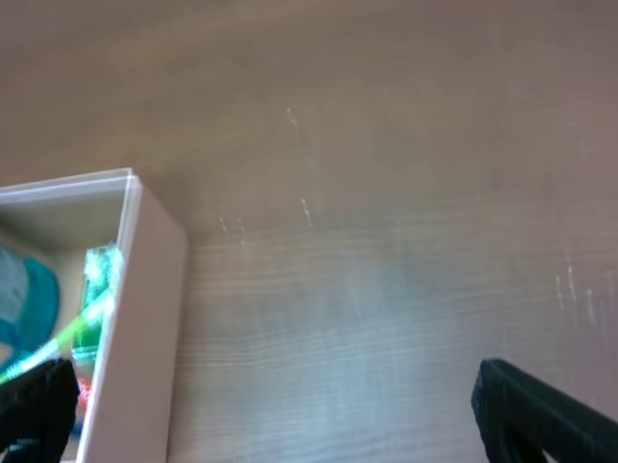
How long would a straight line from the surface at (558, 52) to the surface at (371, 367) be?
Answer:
34.6 cm
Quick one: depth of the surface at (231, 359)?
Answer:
31.9 cm
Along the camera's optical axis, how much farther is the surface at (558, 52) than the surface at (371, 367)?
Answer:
11.2 cm
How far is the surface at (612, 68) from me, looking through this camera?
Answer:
39.5 cm
